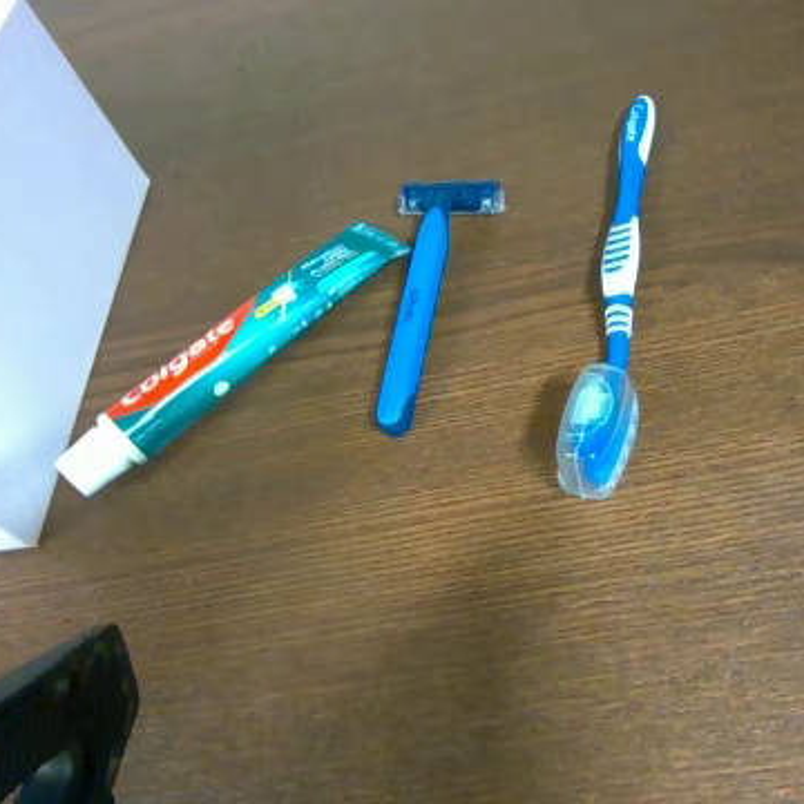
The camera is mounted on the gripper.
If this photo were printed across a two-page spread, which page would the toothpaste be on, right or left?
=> left
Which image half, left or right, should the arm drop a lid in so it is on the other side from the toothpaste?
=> right
